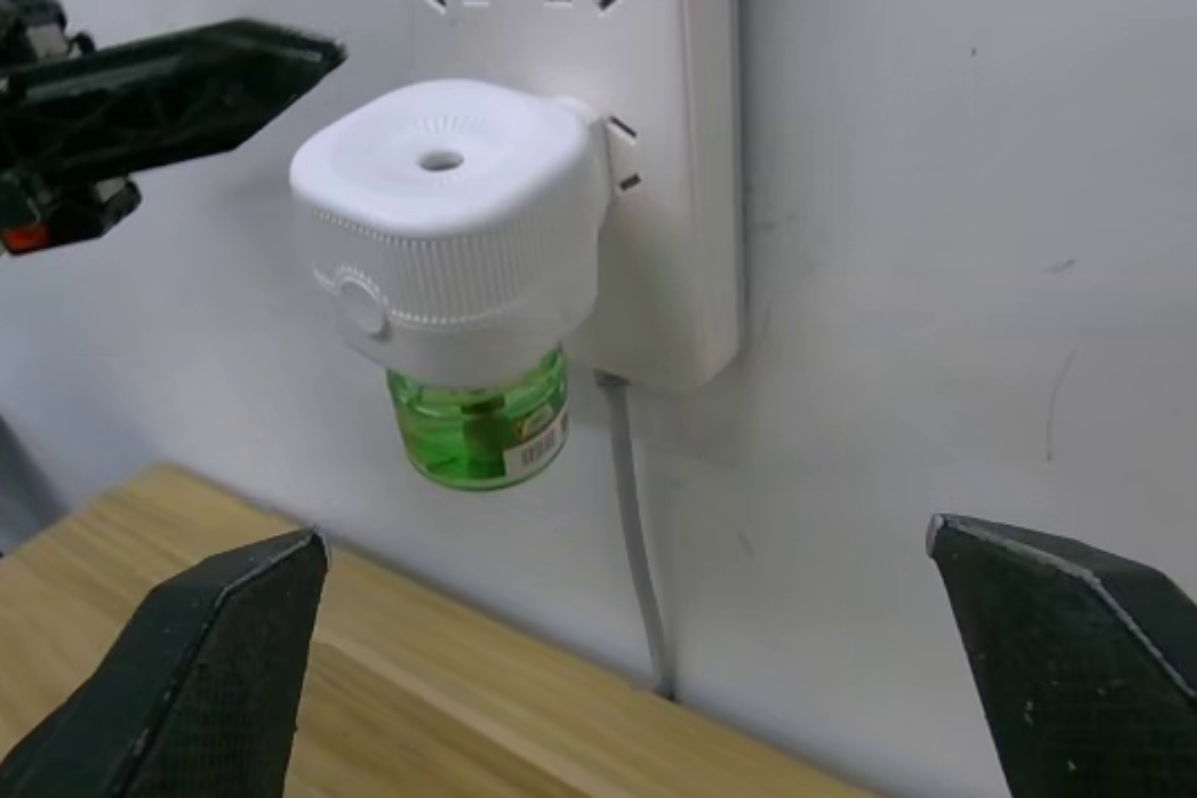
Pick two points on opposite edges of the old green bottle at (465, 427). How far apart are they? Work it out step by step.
Physical span ≈ 3.9 cm
Edge pixels: (403, 436), (565, 414)
Apparent span = √((565 - 403)² + (436 - 414)²) = 163 px
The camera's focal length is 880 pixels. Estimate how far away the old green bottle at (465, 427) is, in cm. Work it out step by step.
Depth = focal length × physical span / apparent span = 880 × 3.9 / 163 = 21.1 cm
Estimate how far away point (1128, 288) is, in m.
0.18
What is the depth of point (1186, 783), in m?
0.06
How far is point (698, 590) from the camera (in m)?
0.34
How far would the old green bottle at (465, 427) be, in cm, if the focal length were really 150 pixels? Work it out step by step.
Depth = focal length × physical span / apparent span = 150 × 3.9 / 163 = 3.6 cm
